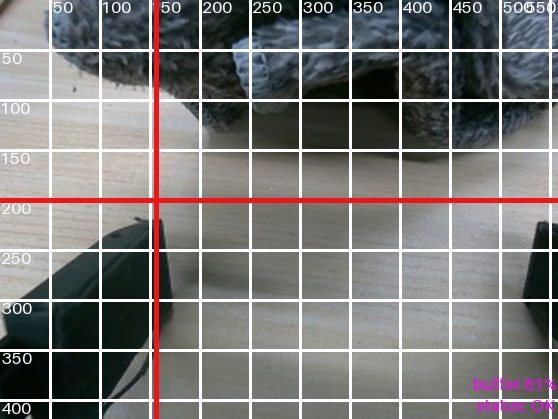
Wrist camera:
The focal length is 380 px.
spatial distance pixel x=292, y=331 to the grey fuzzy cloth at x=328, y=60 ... 0.065 meters.
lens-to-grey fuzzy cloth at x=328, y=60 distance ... 0.077 meters.
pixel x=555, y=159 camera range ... 0.111 meters.
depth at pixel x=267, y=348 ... 0.095 meters.
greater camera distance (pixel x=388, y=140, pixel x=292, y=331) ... Pixel x=388, y=140.
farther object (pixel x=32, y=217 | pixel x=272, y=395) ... Pixel x=32, y=217.
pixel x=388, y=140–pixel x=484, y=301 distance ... 0.056 meters.
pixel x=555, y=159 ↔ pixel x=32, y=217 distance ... 0.160 meters.
